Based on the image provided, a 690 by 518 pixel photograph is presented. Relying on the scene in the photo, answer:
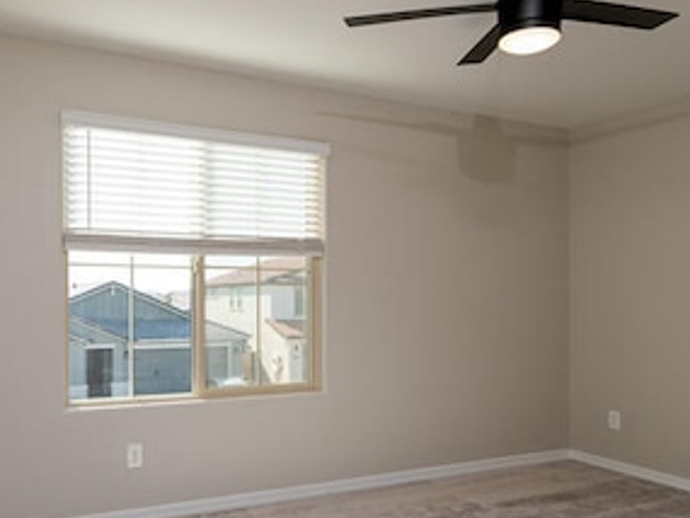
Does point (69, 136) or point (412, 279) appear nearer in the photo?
point (69, 136)

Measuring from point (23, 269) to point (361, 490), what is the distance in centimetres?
250

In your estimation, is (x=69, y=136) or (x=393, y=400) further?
(x=393, y=400)

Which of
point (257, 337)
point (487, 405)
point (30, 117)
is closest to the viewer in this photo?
point (30, 117)

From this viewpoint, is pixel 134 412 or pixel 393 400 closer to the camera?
pixel 134 412

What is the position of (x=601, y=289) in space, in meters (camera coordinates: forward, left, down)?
(5.18, -1.86, 0.25)

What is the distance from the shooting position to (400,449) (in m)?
4.46

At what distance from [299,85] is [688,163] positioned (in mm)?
2604

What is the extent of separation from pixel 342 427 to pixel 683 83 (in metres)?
2.99

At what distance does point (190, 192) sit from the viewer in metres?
3.74

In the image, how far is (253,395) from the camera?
389 centimetres

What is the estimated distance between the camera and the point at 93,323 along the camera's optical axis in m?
3.44

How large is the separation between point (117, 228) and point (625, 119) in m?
3.68

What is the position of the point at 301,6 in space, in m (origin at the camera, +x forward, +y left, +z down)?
(3.09, 0.23, -1.15)

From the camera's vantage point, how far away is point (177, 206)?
3.69m

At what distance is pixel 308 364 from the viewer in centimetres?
420

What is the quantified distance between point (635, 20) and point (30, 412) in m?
3.20

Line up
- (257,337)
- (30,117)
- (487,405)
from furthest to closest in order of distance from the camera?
(487,405), (257,337), (30,117)

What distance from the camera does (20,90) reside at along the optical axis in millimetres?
3229

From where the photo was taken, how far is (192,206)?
374 centimetres

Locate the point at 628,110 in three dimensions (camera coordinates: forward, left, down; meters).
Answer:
(5.00, -1.93, -1.02)

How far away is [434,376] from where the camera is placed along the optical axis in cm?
466

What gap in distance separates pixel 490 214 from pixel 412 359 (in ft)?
4.08
